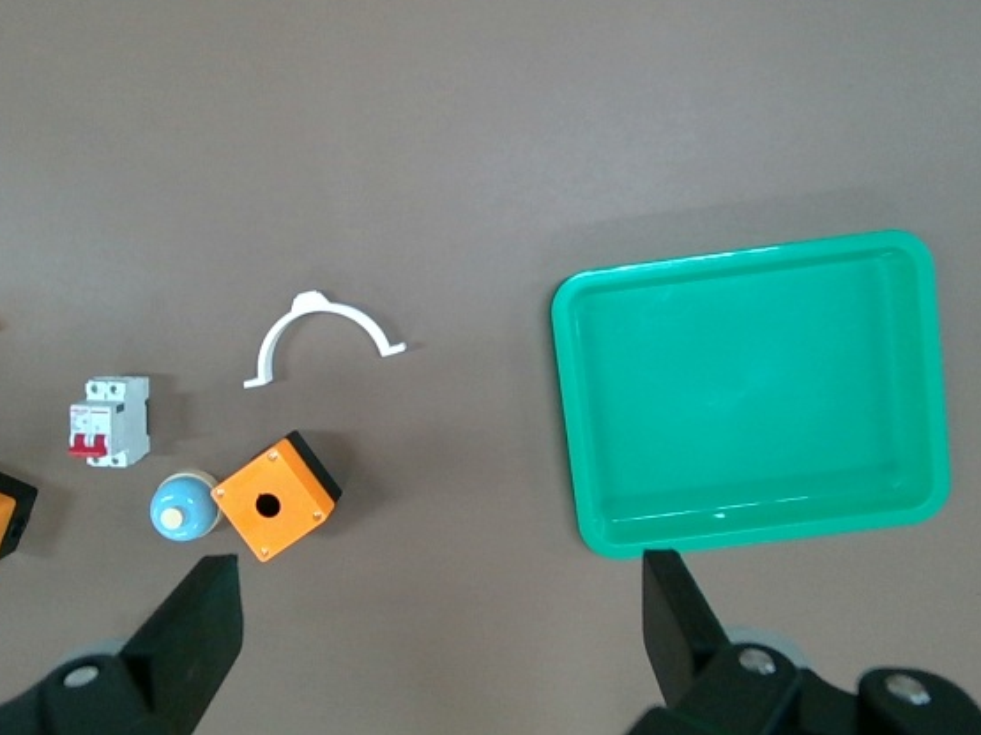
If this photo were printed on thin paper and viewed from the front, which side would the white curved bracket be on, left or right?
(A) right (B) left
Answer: (B)
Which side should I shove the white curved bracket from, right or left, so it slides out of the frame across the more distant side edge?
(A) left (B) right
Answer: (A)
